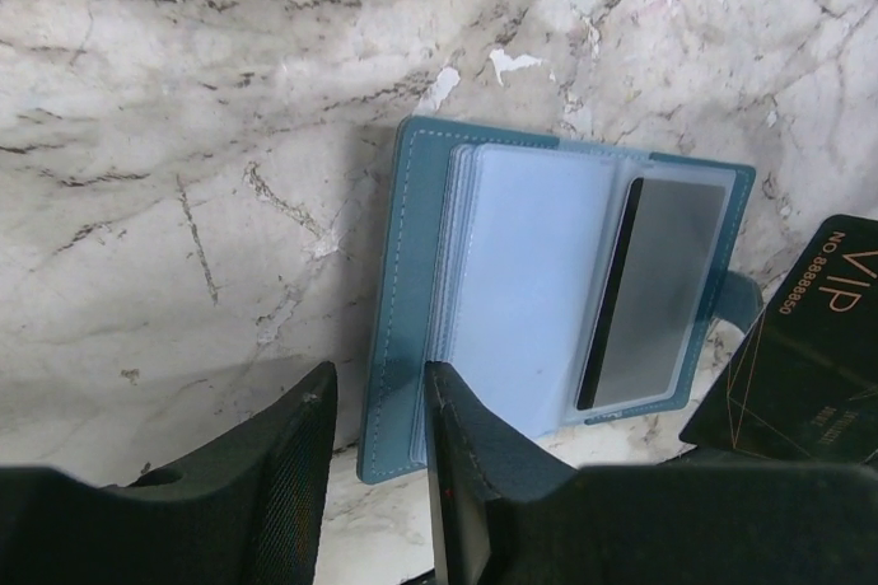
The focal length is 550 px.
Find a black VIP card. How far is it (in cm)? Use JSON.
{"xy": [827, 383], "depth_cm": 15.6}
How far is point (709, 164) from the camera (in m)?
0.19
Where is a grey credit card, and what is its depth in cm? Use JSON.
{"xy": [673, 209], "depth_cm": 19.0}
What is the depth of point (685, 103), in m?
0.19
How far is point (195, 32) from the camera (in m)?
0.12
